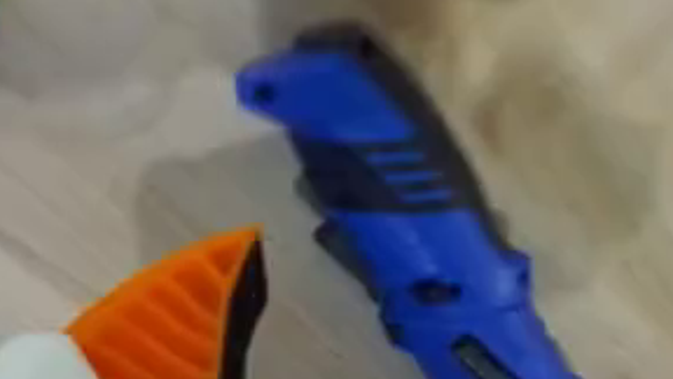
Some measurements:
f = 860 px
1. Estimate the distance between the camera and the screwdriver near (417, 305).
28.2 centimetres
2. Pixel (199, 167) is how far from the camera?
29.2 centimetres
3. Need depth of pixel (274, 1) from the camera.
27.6 centimetres
